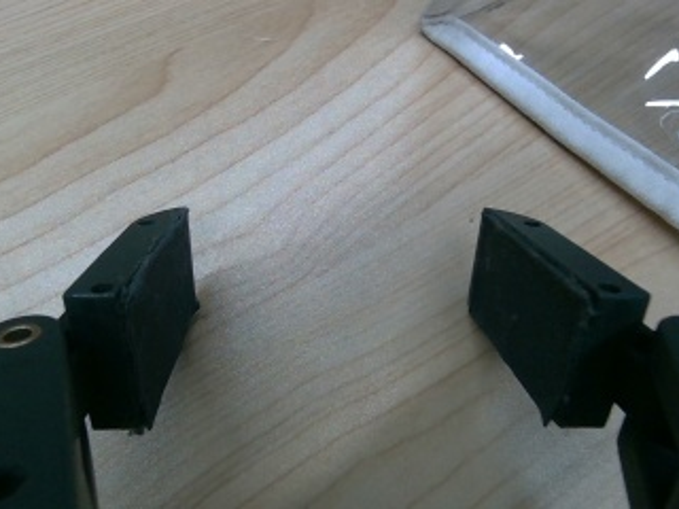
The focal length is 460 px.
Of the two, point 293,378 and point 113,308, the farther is point 293,378.
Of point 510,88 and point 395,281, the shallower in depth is point 395,281.
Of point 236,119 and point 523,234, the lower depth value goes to point 523,234.
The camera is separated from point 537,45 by 15 centimeters.
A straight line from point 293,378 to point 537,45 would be 13 centimeters long.
